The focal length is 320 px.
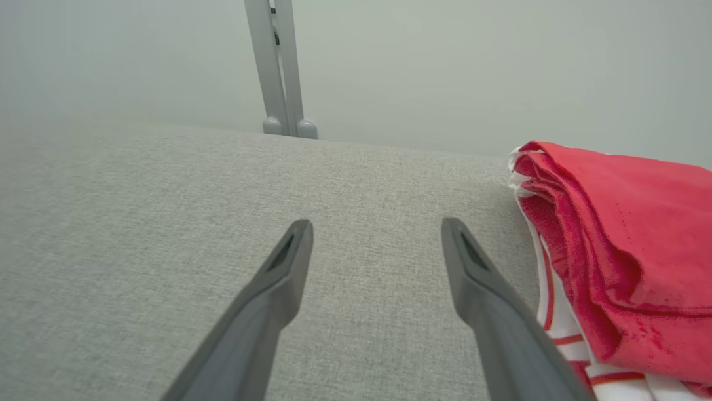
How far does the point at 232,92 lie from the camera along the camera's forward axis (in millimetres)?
635

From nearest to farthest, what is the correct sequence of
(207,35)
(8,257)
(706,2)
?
(8,257)
(706,2)
(207,35)

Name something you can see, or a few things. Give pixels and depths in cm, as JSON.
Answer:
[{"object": "garment", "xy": [653, 242], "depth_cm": 12.7}]

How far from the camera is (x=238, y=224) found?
223 millimetres

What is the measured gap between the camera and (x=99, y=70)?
656mm

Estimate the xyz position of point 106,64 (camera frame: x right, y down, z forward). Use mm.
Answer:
(-501, -273, 645)

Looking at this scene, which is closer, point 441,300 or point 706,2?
point 441,300

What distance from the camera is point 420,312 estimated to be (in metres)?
0.175

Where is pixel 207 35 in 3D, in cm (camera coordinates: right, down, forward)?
(-26.1, -29.1, 57.2)

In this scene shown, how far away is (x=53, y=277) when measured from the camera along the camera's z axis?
18.6 cm

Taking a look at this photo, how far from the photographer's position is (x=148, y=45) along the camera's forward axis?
603mm

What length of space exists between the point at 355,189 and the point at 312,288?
0.324ft

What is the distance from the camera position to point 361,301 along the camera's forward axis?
0.588ft

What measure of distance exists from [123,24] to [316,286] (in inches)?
26.64

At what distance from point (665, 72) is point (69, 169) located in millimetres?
766

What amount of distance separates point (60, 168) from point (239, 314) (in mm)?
306

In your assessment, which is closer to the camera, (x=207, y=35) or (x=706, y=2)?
(x=706, y=2)

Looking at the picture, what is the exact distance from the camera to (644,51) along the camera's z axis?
1.499 feet
